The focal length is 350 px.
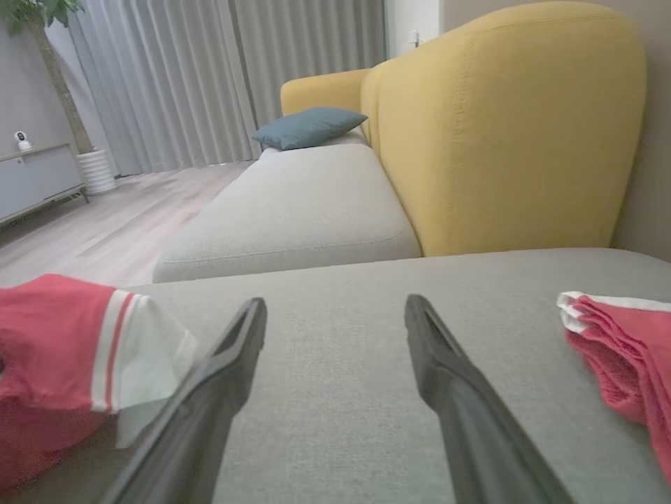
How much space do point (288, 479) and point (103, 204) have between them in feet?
10.650

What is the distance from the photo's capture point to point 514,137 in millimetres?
520

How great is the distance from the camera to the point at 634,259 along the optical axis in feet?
1.480

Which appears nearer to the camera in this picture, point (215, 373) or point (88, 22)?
point (215, 373)

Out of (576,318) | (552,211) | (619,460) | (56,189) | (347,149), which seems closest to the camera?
(619,460)

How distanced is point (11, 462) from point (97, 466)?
56 mm

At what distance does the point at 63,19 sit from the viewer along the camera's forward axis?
2977 millimetres

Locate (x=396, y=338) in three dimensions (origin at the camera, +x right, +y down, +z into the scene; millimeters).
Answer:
(58, 83, 325)

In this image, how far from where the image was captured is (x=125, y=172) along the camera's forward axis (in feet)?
12.911

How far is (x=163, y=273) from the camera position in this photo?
0.693 m

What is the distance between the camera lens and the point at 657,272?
16.11 inches

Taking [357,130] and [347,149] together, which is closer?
[347,149]

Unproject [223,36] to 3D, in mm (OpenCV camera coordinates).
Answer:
(-1070, -2044, 3381)

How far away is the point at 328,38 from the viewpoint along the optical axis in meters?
3.414

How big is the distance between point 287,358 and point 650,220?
23.40 inches

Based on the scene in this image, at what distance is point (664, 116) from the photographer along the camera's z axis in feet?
1.624

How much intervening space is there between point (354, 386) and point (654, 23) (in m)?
0.668

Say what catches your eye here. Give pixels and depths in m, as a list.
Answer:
- yellow armchair (498, 132): 0.521 m
